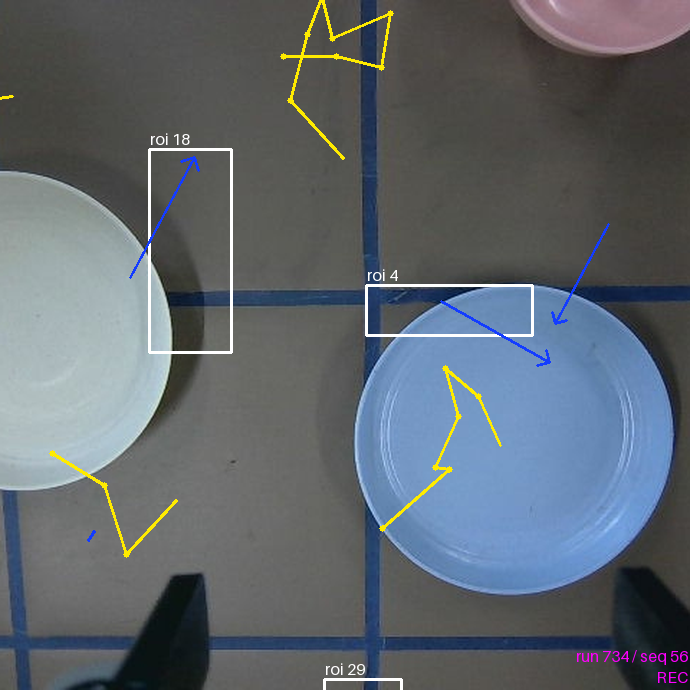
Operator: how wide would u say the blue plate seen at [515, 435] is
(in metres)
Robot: I'd say 0.20 meters.
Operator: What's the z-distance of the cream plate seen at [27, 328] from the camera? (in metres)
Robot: Maybe 0.44 meters.
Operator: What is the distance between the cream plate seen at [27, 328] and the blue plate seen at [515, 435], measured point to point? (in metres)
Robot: Just about 0.33 meters.
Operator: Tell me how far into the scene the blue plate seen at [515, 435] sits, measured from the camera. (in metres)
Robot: Approximately 0.44 meters.
